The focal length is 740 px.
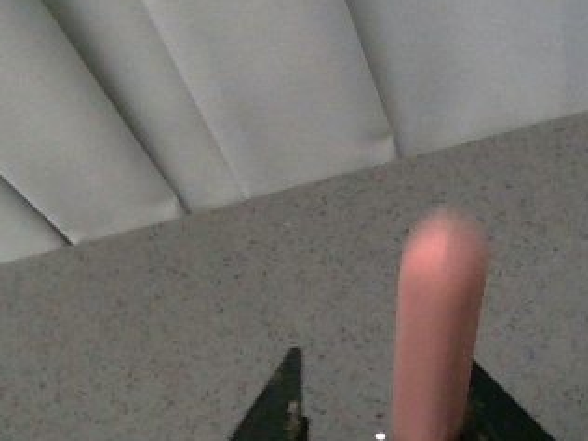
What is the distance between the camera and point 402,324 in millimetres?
76

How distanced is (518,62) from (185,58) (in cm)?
18.3

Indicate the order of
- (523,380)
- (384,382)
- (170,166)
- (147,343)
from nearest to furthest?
(523,380) < (384,382) < (147,343) < (170,166)

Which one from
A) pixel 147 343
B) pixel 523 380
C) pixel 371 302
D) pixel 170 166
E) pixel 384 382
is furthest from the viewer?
pixel 170 166

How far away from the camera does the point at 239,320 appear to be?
41.7cm

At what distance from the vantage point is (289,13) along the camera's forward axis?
0.361 metres

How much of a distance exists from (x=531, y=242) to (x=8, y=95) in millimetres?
282

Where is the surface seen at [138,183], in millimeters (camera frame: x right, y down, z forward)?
(-96, -23, 457)

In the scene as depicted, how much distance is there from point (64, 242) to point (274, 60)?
20.9 centimetres

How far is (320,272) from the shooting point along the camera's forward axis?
42.0 centimetres

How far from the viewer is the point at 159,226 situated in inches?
18.97

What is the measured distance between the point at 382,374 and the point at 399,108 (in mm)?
166

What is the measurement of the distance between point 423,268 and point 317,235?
36.6 cm

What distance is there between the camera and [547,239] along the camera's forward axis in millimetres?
387

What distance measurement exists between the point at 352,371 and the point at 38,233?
0.773 ft

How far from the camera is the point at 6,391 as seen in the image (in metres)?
0.439

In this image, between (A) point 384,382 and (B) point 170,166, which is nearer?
(A) point 384,382

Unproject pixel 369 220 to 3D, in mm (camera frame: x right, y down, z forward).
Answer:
(44, 0, 431)

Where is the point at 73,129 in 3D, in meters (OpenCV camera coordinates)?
(-0.122, -0.051, 0.409)

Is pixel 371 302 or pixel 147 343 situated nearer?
pixel 371 302

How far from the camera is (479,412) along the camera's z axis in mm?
84

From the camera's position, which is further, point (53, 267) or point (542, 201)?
point (53, 267)

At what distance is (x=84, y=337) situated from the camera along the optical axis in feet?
1.458
